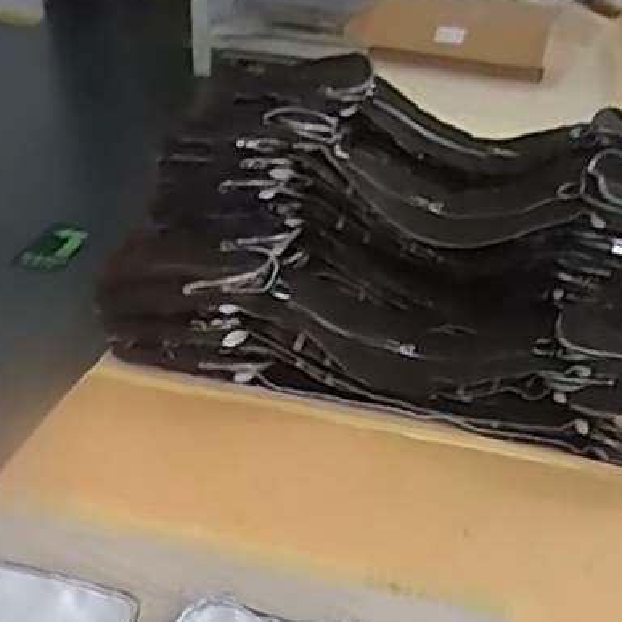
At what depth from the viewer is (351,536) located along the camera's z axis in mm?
660

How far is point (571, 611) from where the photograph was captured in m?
0.588

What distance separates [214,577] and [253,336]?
223mm

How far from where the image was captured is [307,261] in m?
0.829

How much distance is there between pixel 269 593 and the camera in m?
0.564

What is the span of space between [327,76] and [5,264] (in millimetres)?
1667

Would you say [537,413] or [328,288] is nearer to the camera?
[537,413]

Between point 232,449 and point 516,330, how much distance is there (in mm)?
276

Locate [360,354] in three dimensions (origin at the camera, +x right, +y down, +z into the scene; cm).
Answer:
(4.2, 3.6, 76.3)

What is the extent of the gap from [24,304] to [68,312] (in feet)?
0.417

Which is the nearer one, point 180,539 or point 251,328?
point 180,539

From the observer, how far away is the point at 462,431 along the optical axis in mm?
713

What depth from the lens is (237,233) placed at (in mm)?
869

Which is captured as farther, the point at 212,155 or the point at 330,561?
the point at 212,155

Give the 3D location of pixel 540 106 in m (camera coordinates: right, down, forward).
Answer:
(0.354, -0.314, 1.407)

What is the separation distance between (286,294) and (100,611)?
32.2 centimetres

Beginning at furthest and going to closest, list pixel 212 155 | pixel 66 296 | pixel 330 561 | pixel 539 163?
1. pixel 66 296
2. pixel 539 163
3. pixel 212 155
4. pixel 330 561

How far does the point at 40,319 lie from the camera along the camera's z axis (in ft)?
7.669

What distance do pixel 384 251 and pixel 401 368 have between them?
0.125 meters

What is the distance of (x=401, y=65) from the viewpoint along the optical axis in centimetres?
148.3

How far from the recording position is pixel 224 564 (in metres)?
0.582

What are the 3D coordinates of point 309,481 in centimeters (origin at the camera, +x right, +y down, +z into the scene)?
(-0.1, 12.8, 67.9)

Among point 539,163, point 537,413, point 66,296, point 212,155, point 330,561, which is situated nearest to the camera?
point 330,561
